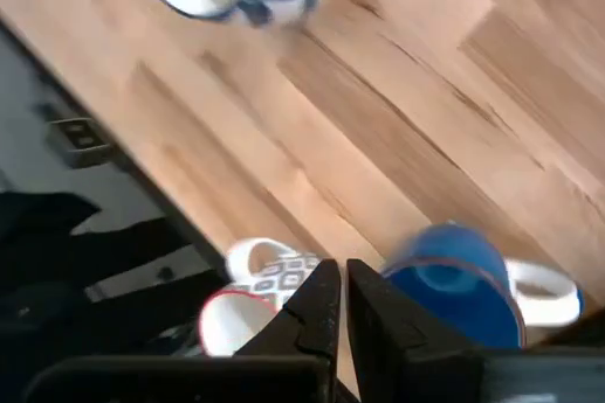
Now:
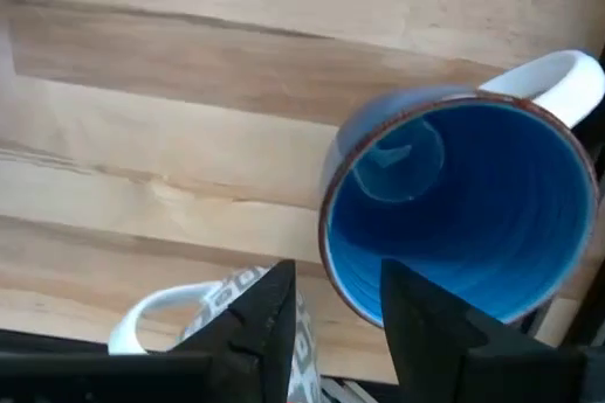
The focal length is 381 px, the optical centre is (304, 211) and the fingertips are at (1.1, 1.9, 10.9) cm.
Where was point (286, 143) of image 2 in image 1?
[391, 204]
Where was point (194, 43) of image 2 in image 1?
[385, 120]
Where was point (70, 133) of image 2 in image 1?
[277, 113]
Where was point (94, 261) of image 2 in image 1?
[233, 186]
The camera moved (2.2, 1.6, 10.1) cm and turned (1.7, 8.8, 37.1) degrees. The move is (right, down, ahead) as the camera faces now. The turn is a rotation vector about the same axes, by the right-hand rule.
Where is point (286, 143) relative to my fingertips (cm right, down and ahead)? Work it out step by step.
Match in image 1: (391, 204)
Lens distortion: small
Without the rotation = (391, 204) rotated by (-1.7, -8.8, -37.1) degrees = (317, 183)
Parallax in y = 183 - 143 = 40 px
Pixels from centre = 183 - 211 = -28 px
Depth = (focal length * move down - pixels from centre * move ahead) / parallax = (381 * 1.6 - (-28) * 10.1) / 40 = (609.6 - (-282.8)) / 40 = 892.4 / 40 = 22.3 cm
Right of the camera = (x - centre x) * depth / focal length = (286 - 304) * 22.3 / 381 = -1.1 cm
Down from the camera = (y - centre y) * depth / focal length = (143 - 211) * 22.3 / 381 = -4.0 cm
From the fingertips = (right, down, depth) - fingertips = (-1.1, -4.0, 22.3) - (1.1, 1.9, 10.9) = (-2.2, -5.9, 11.4) cm
If I closed now, would that point be between the fingertips? no
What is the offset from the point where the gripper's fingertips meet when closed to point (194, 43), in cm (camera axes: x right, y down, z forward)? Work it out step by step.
Match in image 1: (385, 120)
Lens distortion: small
Without the rotation = (385, 120) rotated by (-1.7, -8.8, -37.1) degrees = (263, 120)
Parallax in y = 120 - 43 = 77 px
Pixels from centre = 120 - 211 = -91 px
Depth = (focal length * move down - pixels from centre * move ahead) / parallax = (381 * 1.6 - (-91) * 10.1) / 77 = (609.6 - (-919.1)) / 77 = 1528.7 / 77 = 19.9 cm
Right of the camera = (x - centre x) * depth / focal length = (194 - 304) * 19.9 / 381 = -5.7 cm
Down from the camera = (y - centre y) * depth / focal length = (43 - 211) * 19.9 / 381 = -8.8 cm
From the fingertips = (right, down, depth) - fingertips = (-5.7, -8.8, 19.9) - (1.1, 1.9, 10.9) = (-6.8, -10.7, 9.0) cm
If I closed now, would that point be between the fingertips? no
